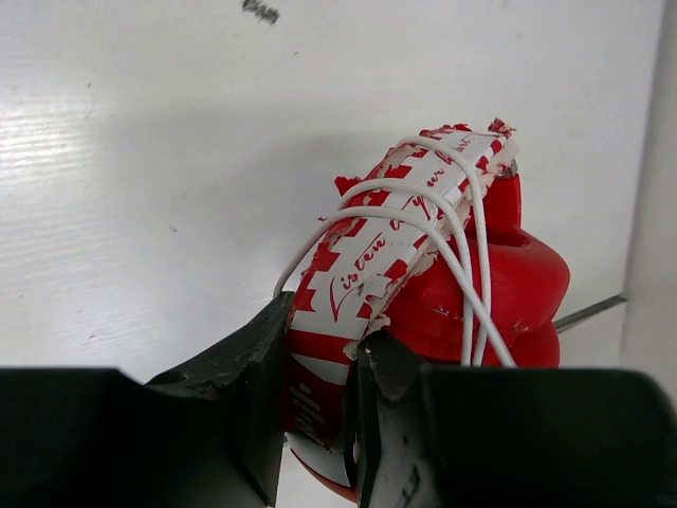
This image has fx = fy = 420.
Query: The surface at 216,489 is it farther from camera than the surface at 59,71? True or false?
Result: false
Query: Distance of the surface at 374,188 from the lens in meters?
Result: 0.121 m
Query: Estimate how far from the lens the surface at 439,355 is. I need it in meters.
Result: 0.134 m
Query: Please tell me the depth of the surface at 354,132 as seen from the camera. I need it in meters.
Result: 0.377 m
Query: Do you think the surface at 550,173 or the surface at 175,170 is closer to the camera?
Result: the surface at 175,170
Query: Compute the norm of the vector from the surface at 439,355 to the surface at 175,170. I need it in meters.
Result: 0.258 m
